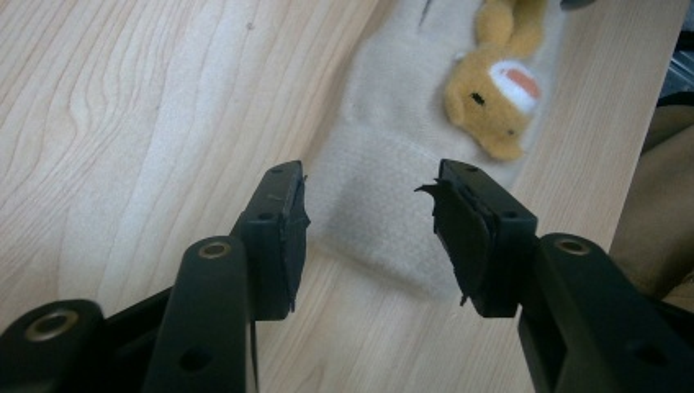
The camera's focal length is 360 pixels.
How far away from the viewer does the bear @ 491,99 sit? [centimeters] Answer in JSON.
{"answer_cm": 13.7}

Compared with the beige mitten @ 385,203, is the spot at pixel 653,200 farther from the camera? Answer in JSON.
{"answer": true}

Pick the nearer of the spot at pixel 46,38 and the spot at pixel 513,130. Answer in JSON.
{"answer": "spot at pixel 513,130"}

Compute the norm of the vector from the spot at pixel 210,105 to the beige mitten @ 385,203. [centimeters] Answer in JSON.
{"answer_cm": 9.8}

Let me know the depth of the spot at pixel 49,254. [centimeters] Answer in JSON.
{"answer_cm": 15.4}

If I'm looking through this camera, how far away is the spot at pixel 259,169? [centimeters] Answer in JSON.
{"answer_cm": 17.5}

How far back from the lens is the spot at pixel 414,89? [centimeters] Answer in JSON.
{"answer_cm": 16.5}

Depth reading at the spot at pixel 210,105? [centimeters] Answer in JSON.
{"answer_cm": 17.5}

